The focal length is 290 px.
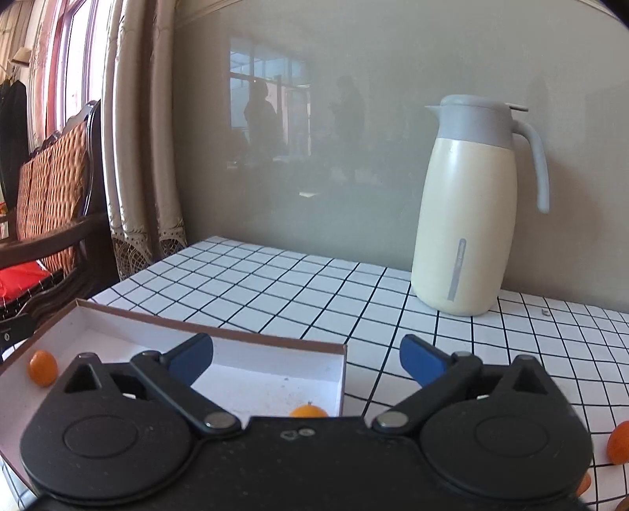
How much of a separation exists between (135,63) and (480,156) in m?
0.678

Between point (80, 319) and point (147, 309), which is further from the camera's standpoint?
point (147, 309)

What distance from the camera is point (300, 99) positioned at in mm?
459

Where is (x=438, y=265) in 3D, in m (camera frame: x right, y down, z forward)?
(0.159, -0.003, 0.336)

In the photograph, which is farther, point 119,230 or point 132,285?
point 119,230

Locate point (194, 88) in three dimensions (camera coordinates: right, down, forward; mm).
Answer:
(-261, -408, 538)

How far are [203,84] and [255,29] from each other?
0.563 ft

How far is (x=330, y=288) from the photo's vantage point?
42.0 centimetres

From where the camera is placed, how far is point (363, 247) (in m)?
0.512

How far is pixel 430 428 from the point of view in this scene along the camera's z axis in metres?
0.052

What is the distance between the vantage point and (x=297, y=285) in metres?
0.431

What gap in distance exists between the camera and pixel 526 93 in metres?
0.291

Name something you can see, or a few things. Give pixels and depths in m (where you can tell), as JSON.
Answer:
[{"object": "box", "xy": [244, 334], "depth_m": 0.251}, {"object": "kumquat", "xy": [42, 368]}, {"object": "grey lid", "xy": [475, 121], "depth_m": 0.261}]

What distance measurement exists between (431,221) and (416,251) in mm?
58

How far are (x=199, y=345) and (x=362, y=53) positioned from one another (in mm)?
489

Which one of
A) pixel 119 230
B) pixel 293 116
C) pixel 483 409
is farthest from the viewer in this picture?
pixel 119 230

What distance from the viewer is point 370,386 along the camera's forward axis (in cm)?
25.3

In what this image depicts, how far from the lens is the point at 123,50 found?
1.323 ft
